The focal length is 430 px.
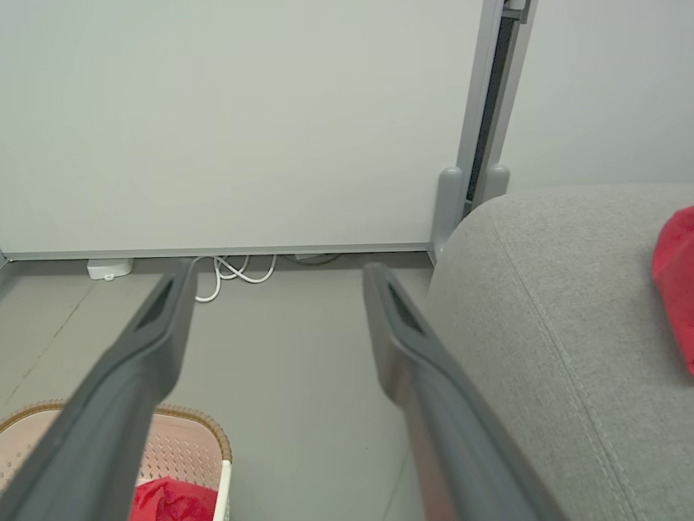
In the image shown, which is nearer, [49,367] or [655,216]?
[655,216]

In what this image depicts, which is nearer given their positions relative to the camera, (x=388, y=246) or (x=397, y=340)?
(x=397, y=340)

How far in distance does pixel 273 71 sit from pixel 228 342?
0.469 metres

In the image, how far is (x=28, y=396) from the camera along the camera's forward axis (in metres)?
0.626

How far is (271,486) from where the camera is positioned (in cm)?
55.2

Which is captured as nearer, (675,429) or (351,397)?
(675,429)

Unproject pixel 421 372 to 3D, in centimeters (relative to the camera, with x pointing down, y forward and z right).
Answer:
(1.9, 7.5, 1.2)

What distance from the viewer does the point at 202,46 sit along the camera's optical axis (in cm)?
61.4

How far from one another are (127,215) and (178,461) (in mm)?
495

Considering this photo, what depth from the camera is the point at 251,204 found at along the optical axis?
0.787 metres

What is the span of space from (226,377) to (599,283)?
54.7cm

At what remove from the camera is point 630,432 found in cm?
25.7

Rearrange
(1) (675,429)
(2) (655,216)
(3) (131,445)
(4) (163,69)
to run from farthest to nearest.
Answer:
(4) (163,69) → (2) (655,216) → (1) (675,429) → (3) (131,445)

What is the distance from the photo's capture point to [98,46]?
1.954 ft

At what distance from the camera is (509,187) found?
80.4 cm

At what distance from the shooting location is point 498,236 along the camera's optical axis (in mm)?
438

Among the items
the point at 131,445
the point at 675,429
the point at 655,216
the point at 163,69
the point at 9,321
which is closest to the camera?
the point at 131,445

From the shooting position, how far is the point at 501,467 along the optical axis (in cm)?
6.2

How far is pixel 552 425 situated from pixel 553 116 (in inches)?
23.33

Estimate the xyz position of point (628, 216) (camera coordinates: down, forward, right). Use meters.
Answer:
(-0.041, 0.416, 0.253)

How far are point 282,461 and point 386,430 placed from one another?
6.18 inches

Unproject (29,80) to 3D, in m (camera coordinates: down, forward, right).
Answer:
(-0.301, 0.614, -0.525)

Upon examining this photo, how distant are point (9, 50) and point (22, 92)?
6.7 centimetres
